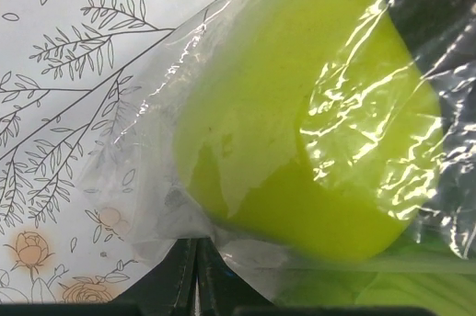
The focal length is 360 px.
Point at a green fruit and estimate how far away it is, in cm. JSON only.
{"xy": [281, 130], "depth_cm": 9.0}
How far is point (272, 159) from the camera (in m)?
0.092
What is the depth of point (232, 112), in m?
0.094
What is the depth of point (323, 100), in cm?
8.8
